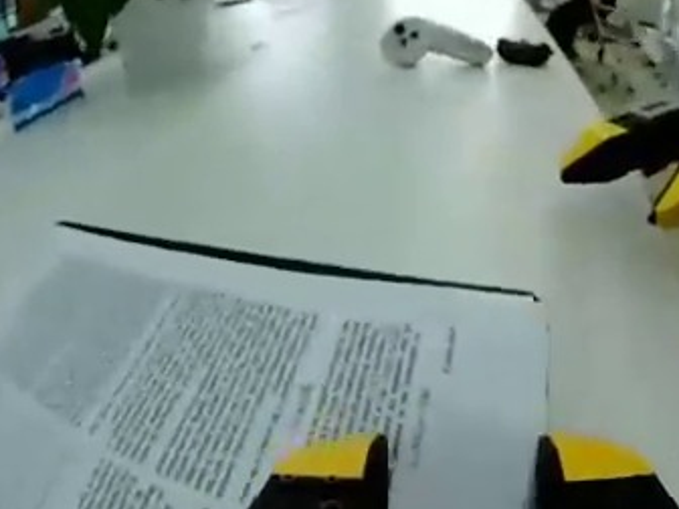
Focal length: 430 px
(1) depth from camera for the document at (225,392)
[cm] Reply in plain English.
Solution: Depth: 15.0 cm.
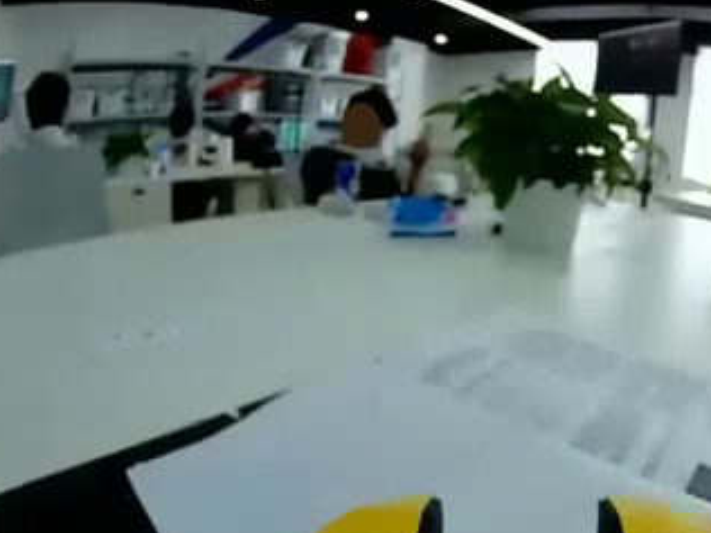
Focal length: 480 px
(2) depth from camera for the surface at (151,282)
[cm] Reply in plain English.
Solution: Depth: 58.2 cm.
